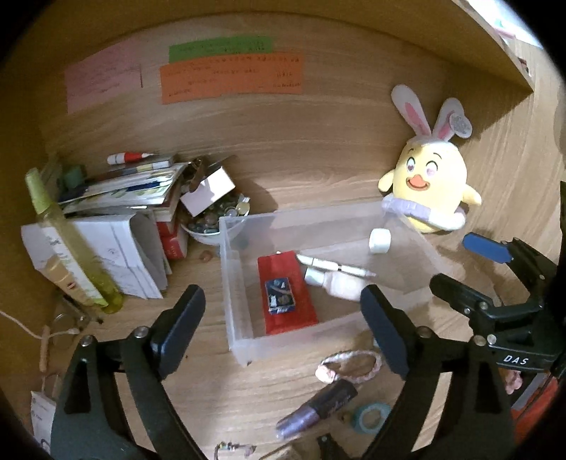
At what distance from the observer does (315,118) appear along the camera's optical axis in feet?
1.04

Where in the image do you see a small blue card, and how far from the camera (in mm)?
(279, 296), 231 mm

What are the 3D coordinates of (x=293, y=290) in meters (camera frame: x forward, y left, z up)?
(0.249, -0.014, -0.072)

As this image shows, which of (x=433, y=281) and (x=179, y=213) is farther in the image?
(x=179, y=213)

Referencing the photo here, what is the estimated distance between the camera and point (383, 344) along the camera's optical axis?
0.250ft

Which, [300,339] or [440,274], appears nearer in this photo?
[440,274]

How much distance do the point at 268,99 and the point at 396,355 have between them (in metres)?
0.33

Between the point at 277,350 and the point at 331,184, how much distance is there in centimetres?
31.6

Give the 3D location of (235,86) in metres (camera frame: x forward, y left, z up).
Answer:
(0.257, 0.067, 0.203)

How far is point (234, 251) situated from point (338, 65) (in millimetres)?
328

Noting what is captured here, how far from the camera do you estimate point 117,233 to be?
177mm

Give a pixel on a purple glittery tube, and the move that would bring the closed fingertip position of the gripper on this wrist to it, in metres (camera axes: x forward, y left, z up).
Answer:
(316, 408), offset (0.016, -0.031, -0.129)

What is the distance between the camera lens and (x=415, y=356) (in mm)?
58

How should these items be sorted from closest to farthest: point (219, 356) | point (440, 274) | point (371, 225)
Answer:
point (440, 274)
point (219, 356)
point (371, 225)

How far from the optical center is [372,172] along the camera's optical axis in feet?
1.35

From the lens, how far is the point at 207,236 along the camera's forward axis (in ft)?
0.93

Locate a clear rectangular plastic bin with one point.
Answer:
[233,304]

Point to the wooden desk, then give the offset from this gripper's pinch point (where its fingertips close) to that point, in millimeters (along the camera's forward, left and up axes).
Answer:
(301, 187), offset (265, -35, 112)

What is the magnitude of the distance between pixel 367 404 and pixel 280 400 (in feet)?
0.31

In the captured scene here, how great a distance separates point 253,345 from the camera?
0.15m

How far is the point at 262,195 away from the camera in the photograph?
0.39 m
